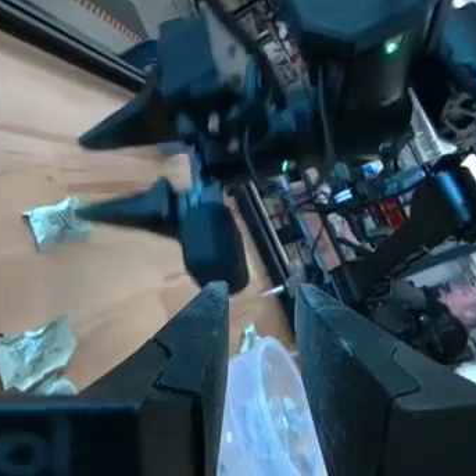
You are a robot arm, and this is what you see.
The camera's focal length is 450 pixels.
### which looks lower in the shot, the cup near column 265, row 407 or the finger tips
The cup near column 265, row 407

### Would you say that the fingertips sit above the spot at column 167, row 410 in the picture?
Yes

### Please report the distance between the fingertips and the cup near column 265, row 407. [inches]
Roughly 7.9 inches

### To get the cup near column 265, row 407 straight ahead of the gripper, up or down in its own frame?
Down

